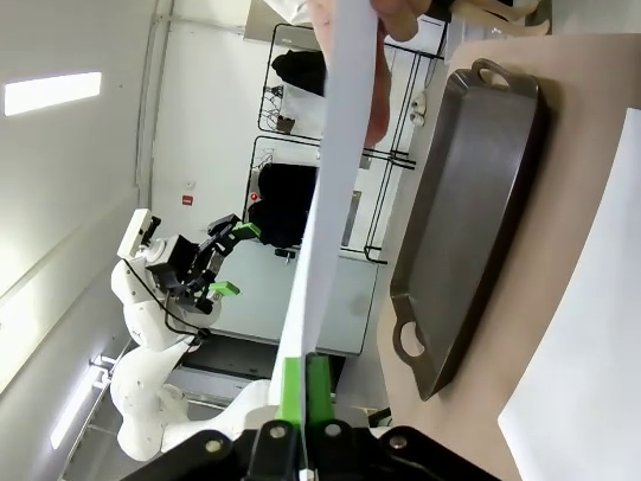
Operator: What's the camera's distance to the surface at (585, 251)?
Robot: It's roughly 29.7 centimeters from the lens.
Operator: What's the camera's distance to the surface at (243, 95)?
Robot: It's roughly 407.3 centimeters from the lens.
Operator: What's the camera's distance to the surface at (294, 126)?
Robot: It's roughly 409.2 centimeters from the lens.
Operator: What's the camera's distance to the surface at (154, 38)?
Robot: It's roughly 369.7 centimeters from the lens.
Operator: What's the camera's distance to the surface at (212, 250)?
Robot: It's roughly 60.1 centimeters from the lens.
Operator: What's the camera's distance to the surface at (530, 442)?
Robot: It's roughly 30.7 centimeters from the lens.
